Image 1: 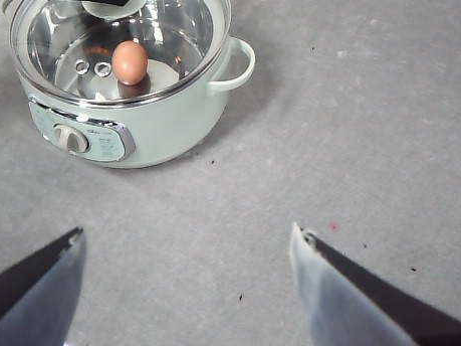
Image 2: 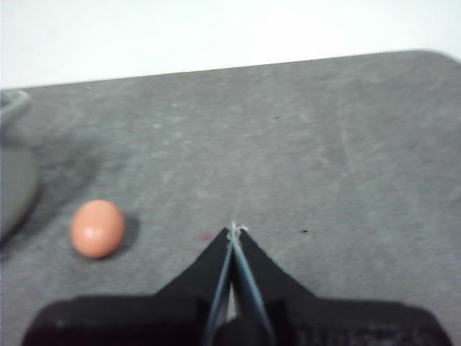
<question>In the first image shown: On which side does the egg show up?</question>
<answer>Left</answer>
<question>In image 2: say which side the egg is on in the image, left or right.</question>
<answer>Left</answer>
